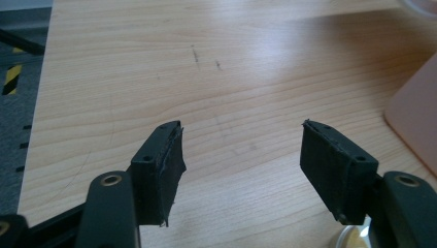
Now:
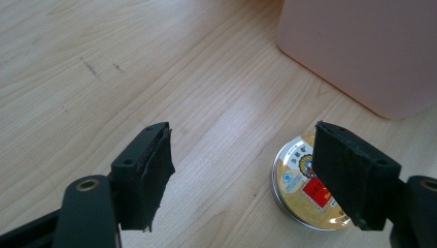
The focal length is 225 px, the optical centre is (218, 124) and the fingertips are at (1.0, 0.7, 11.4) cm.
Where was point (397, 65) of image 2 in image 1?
out of view
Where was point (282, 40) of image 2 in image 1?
[394, 111]
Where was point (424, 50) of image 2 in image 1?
out of view
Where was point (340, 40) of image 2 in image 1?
out of view
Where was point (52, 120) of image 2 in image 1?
[143, 79]
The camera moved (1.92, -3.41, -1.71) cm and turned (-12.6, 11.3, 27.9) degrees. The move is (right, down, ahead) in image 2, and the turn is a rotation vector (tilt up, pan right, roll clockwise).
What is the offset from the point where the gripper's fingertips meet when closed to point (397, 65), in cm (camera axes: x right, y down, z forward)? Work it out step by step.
Same point in image 1: out of view, so can't triangulate
Depth ≈ 16.5 cm
Right of the camera ≈ 13.3 cm
Down from the camera ≈ -4.4 cm
Offset = (right, down, depth) − fingertips = (13.3, -4.4, 16.5) − (1.0, 0.7, 11.4) = (12.3, -5.1, 5.1) cm
Between the fingers? no
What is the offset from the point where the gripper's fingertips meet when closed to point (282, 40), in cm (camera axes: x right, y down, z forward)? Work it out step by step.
Same point in image 1: (394, 111)
Lens distortion: small
Without the rotation = (394, 111) rotated by (12.6, -11.3, -27.9) degrees = (307, -2)
Parallax in y = -2 − 40 = -42 px
Pixels from centre = -2 − 124 = -126 px
Depth = (focal length × move down − pixels from centre × move ahead) ÷ parallax = (225 × (-3.41) − (-126) × (-1.71)) ÷ (-42) = (-767.25 − 215.46) ÷ (-42) = -982.71 ÷ (-42) = 23.4 cm
Right of the camera = (x − centre x) × depth ÷ focal length = (282 − 218) × 23.4 ÷ 225 = 6.7 cm
Down from the camera = (y − centre y) × depth ÷ focal length = (40 − 124) × 23.4 ÷ 225 = -8.7 cm
Offset = (right, down, depth) − fingertips = (6.7, -8.7, 23.4) − (1.0, 0.7, 11.4) = (5.7, -9.4, 12.0) cm
Between the fingers? no
